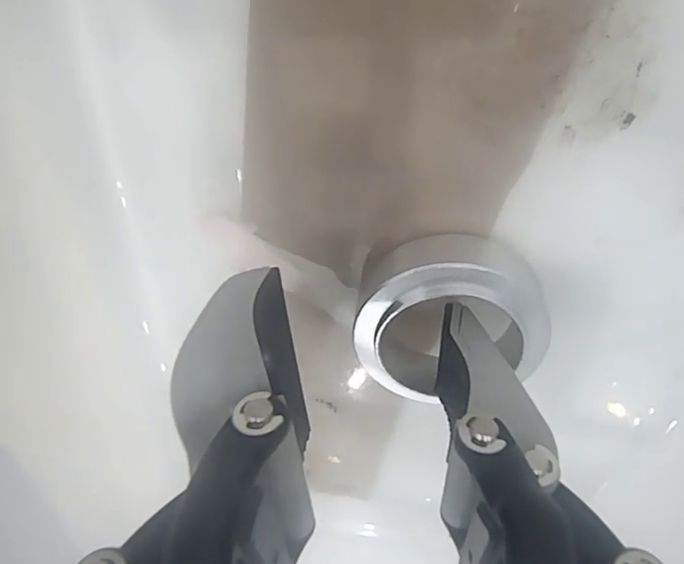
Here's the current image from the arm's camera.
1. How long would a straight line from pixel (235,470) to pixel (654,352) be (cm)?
Approx. 12.1 centimeters
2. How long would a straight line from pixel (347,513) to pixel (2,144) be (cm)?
Approx. 19.5 centimeters
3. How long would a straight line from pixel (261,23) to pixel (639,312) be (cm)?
Approx. 11.6 centimeters
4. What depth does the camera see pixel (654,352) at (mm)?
Approx. 130 millimeters
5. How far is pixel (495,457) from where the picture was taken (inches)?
Approx. 3.2 inches
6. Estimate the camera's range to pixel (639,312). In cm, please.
Approx. 12.3 centimeters
